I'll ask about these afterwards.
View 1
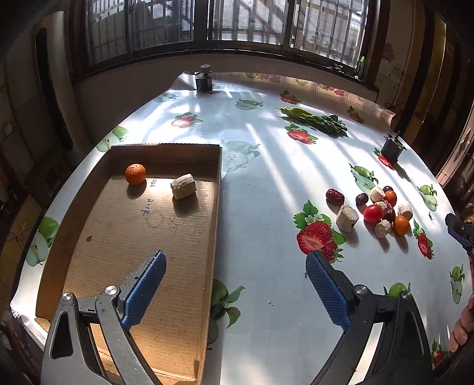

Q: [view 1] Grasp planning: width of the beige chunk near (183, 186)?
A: 31 millimetres.
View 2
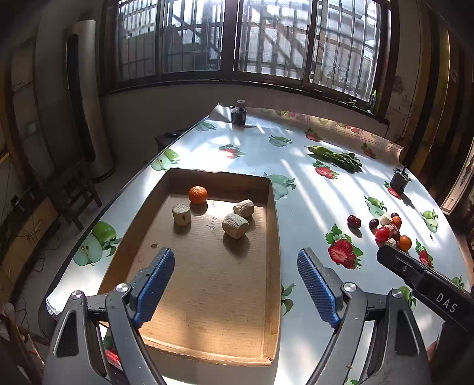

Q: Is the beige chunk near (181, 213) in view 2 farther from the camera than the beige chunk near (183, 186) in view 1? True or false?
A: True.
